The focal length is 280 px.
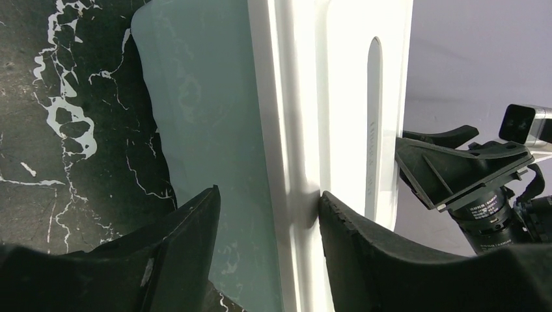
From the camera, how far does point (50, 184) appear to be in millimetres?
179

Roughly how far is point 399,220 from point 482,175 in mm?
431

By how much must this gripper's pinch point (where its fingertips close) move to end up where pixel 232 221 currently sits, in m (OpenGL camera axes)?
(-0.021, -0.021, -0.022)

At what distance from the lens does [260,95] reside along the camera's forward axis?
118 mm

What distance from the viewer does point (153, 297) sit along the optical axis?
0.067 meters

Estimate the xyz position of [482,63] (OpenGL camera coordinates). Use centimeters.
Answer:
(37.7, 17.1, -49.7)

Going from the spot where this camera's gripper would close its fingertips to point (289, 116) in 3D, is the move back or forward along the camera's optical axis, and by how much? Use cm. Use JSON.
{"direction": "back", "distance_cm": 3.1}

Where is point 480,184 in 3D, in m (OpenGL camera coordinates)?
(0.201, -0.025, -0.267)

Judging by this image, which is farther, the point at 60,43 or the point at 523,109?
the point at 523,109

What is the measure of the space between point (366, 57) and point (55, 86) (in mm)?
195

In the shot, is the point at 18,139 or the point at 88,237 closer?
the point at 18,139

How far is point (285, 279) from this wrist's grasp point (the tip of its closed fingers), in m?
0.049

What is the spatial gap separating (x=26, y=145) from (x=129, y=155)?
0.210 feet

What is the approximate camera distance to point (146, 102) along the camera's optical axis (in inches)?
8.78

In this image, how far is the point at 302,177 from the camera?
0.422 feet

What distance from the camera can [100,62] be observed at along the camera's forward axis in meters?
0.192

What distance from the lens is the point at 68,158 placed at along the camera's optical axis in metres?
0.185

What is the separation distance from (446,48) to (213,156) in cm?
54.7

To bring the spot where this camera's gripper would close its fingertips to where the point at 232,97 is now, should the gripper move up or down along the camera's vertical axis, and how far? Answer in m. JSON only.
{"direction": "up", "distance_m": 0.047}

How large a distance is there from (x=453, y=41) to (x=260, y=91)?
1.814 ft

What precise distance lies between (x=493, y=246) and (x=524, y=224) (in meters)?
0.038

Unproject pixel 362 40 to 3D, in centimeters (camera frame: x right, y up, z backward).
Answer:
(5.5, 7.0, -16.6)

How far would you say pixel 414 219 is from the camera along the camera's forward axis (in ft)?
2.117

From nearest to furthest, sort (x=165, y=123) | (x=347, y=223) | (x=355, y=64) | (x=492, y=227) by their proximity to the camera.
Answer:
(x=347, y=223) → (x=355, y=64) → (x=165, y=123) → (x=492, y=227)

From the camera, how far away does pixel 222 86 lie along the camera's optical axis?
0.139m

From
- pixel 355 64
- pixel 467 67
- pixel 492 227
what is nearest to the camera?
pixel 355 64

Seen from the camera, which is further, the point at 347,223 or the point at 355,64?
the point at 355,64
